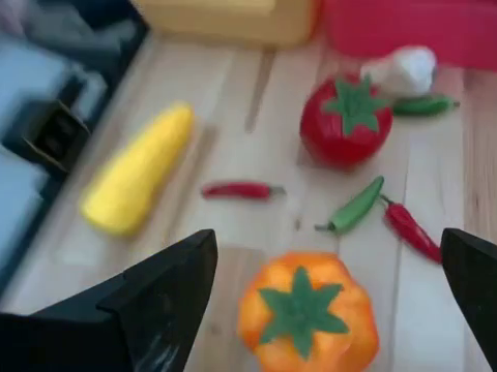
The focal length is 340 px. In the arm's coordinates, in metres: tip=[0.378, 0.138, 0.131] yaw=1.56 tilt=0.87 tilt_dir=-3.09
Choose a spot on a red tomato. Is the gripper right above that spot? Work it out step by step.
Red tomato: pixel (348, 123)
Going straight down, the gripper lands at: (328, 296)
Gap right in the picture ≈ 0.017 m
Gap up in the picture ≈ 0.110 m
Picture right, in the arm's axes = (cos(yaw), sin(yaw)) = (cos(1.56), sin(1.56)) = (0.011, 1.000)
Picture up, in the arm's axes = (-sin(yaw), cos(yaw)) = (-1.000, 0.011)
Move = gap right * picture right + gap up * picture up = 0.017 * (0.011, 1.000) + 0.110 * (-1.000, 0.011) = (-0.110, 0.018) m
Goal = tip + move = (0.378, 0.138) + (-0.110, 0.018) = (0.268, 0.156) m
Distance to move = sqrt((-0.110)^2 + 0.018^2) = 0.111 m
Lined up (within 0.02 m)? 0.111 >= 0.02, so no
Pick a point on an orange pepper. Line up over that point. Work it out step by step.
Orange pepper: pixel (307, 312)
Going straight down, the gripper lands at: (328, 296)
Gap right in the picture ≈ -0.011 m
Gap up in the picture ≈ -0.009 m
Picture right, in the arm's axes = (cos(yaw), sin(yaw)) = (cos(1.56), sin(1.56)) = (0.011, 1.000)
Picture up, in the arm's axes = (-sin(yaw), cos(yaw)) = (-1.000, 0.011)
Move = gap right * picture right + gap up * picture up = -0.011 * (0.011, 1.000) + (-0.009) * (-1.000, 0.011) = (0.009, -0.011) m
Goal = tip + move = (0.378, 0.138) + (0.009, -0.011) = (0.387, 0.127) m
Distance to move = sqrt(0.009^2 + (-0.011)^2) = 0.014 m
Lined up already (within 0.02 m)? 0.014 < 0.02, so yes
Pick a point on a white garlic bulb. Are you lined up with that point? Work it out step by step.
White garlic bulb: pixel (405, 68)
Going straight down, the gripper lands at: (328, 296)
Gap right in the picture ≈ 0.068 m
Gap up in the picture ≈ 0.181 m
Picture right, in the arm's axes = (cos(yaw), sin(yaw)) = (cos(1.56), sin(1.56)) = (0.011, 1.000)
Picture up, in the arm's axes = (-sin(yaw), cos(yaw)) = (-1.000, 0.011)
Move = gap right * picture right + gap up * picture up = 0.068 * (0.011, 1.000) + 0.181 * (-1.000, 0.011) = (-0.180, 0.070) m
Goal = tip + move = (0.378, 0.138) + (-0.180, 0.070) = (0.198, 0.208) m
Distance to move = sqrt((-0.180)^2 + 0.070^2) = 0.193 m
Lined up (within 0.02 m)? 0.193 >= 0.02, so no
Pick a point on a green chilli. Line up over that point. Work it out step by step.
Green chilli: pixel (356, 205)
Going straight down, the gripper lands at: (328, 296)
Gap right in the picture ≈ 0.023 m
Gap up in the picture ≈ 0.073 m
Picture right, in the arm's axes = (cos(yaw), sin(yaw)) = (cos(1.56), sin(1.56)) = (0.011, 1.000)
Picture up, in the arm's axes = (-sin(yaw), cos(yaw)) = (-1.000, 0.011)
Move = gap right * picture right + gap up * picture up = 0.023 * (0.011, 1.000) + 0.073 * (-1.000, 0.011) = (-0.073, 0.024) m
Goal = tip + move = (0.378, 0.138) + (-0.073, 0.024) = (0.305, 0.162) m
Distance to move = sqrt((-0.073)^2 + 0.024^2) = 0.077 m
Lined up already (within 0.02 m)? 0.077 >= 0.02, so no
